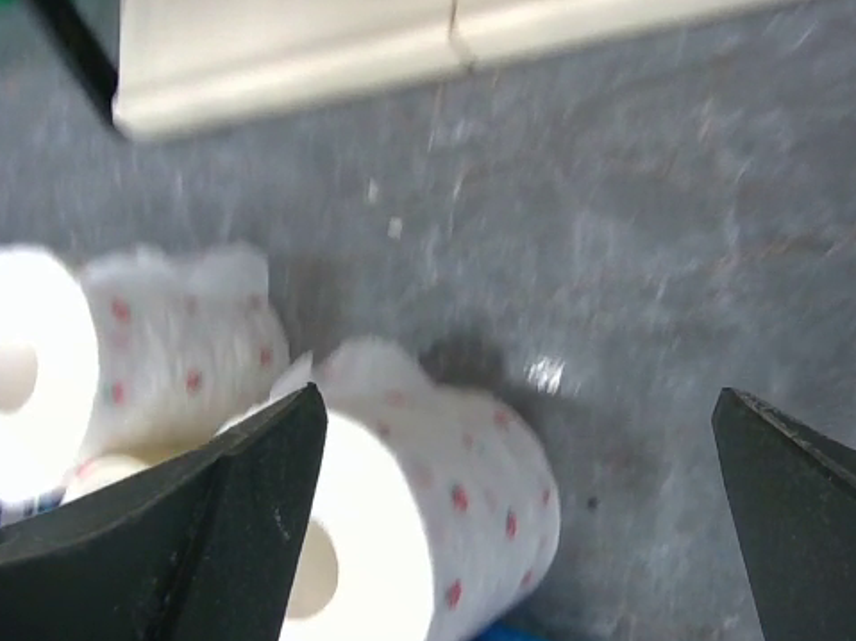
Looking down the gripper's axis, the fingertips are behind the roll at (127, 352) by 95 mm.
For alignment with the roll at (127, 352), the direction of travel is left.
